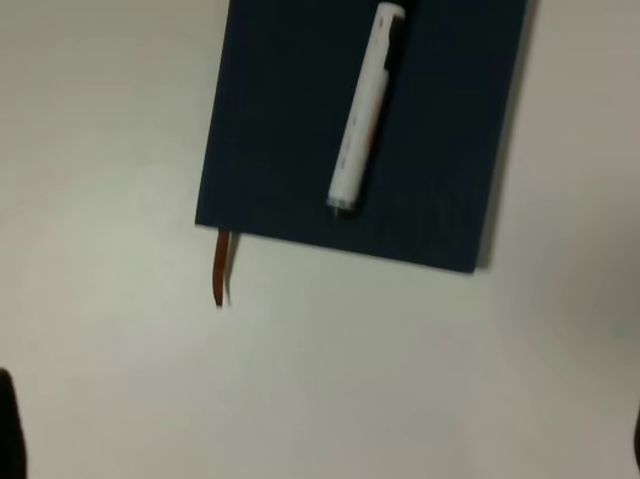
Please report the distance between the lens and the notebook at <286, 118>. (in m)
0.390
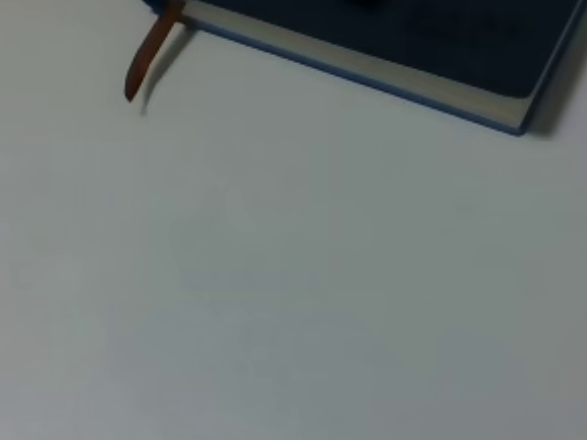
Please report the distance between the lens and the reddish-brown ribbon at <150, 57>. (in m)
0.436
